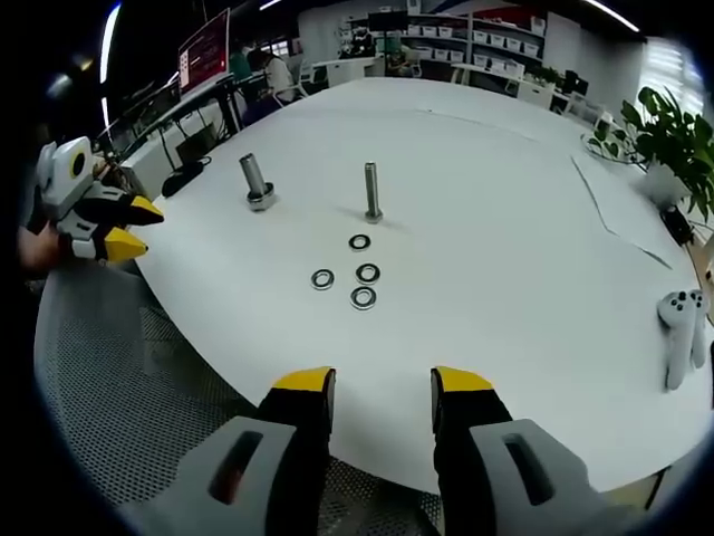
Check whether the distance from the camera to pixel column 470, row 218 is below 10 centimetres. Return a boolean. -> False
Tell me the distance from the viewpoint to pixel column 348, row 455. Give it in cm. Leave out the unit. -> 10.9
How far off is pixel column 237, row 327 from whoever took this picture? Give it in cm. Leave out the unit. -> 16.6
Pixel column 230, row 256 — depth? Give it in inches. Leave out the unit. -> 8.5
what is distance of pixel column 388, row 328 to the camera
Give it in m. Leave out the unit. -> 0.161
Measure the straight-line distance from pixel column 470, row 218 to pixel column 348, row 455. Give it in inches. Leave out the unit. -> 9.0
